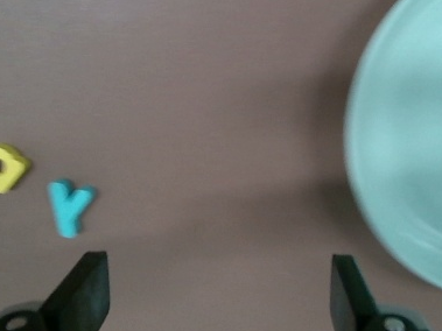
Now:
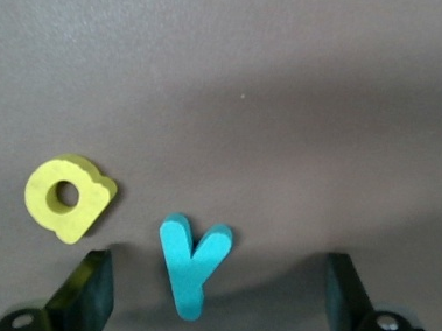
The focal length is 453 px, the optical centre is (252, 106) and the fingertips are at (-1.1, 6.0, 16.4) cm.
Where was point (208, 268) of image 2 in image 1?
[76, 209]
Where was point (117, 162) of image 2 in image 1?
[29, 149]
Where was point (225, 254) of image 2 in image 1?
[88, 202]
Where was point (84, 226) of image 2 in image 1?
[9, 184]
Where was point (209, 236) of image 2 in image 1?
[77, 191]
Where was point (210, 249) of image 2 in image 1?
[77, 199]
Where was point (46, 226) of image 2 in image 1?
out of view
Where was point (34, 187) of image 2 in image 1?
out of view
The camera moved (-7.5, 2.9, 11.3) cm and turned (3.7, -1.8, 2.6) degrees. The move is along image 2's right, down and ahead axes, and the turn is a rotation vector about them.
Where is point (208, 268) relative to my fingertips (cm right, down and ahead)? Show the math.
Match in image 1: (76, 209)
Lens distortion: small
Without the rotation = (76, 209) rotated by (-3.7, 1.8, -2.6) degrees = (95, 247)
Disparity in x = 95 - 208 = -113 px
Pixels from centre = 95 - 252 = -157 px
Depth = (focal length * move right - pixels from centre * move ahead) / disparity = (453 * (-7.5) - (-157) * 11.3) / (-113) = (-3397.5 - (-1774.1)) / (-113) = -1623.4 / (-113) = 14.4 cm
Right of the camera = (x - centre x) * depth / focal length = (208 - 252) * 14.4 / 453 = -1.4 cm
Down from the camera = (y - centre y) * depth / focal length = (268 - 106) * 14.4 / 453 = 5.1 cm
Offset = (right, down, depth) - fingertips = (-1.4, 5.1, 14.4) - (-1.1, 6.0, 16.4) = (-0.3, -0.9, -2.0) cm
Between the fingers? maybe
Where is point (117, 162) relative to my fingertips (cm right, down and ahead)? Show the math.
Match in image 1: (29, 149)
Lens distortion: small
Without the rotation = (29, 149) rotated by (-3.7, 1.8, -2.6) degrees = (47, 188)
Disparity in x = 47 - 117 = -70 px
Pixels from centre = 47 - 252 = -205 px
Depth = (focal length * move right - pixels from centre * move ahead) / disparity = (453 * (-7.5) - (-205) * 11.3) / (-70) = (-3397.5 - (-2316.5)) / (-70) = -1081 / (-70) = 15.4 cm
Right of the camera = (x - centre x) * depth / focal length = (117 - 252) * 15.4 / 453 = -4.6 cm
Down from the camera = (y - centre y) * depth / focal length = (162 - 106) * 15.4 / 453 = 1.9 cm
Offset = (right, down, depth) - fingertips = (-4.6, 1.9, 15.4) - (-1.1, 6.0, 16.4) = (-3.5, -4.1, -1.0) cm
Between the fingers? no
